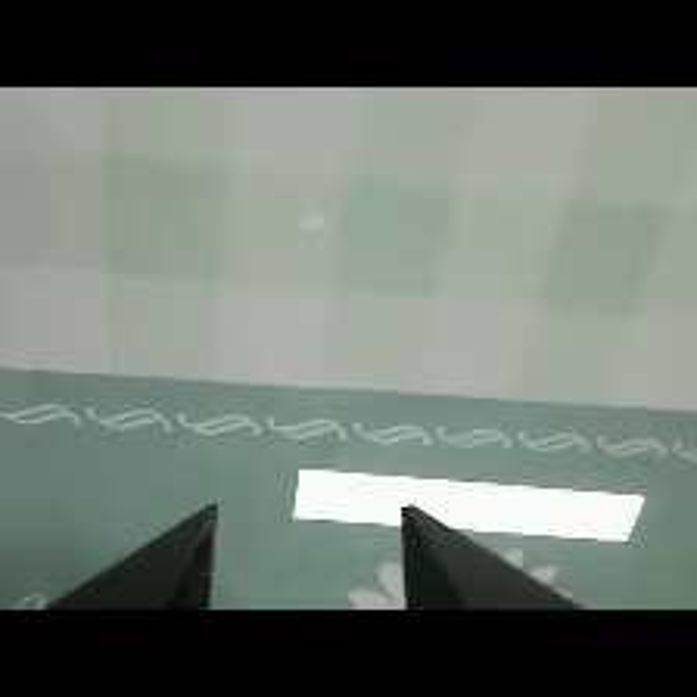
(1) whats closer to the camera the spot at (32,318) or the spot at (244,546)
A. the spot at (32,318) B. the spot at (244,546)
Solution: A
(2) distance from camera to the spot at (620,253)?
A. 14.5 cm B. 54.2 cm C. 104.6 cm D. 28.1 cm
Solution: D
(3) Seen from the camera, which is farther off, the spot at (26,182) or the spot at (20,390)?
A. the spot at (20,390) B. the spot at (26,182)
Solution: A
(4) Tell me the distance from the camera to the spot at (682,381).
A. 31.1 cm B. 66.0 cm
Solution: A
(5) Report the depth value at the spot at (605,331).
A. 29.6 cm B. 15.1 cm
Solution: A
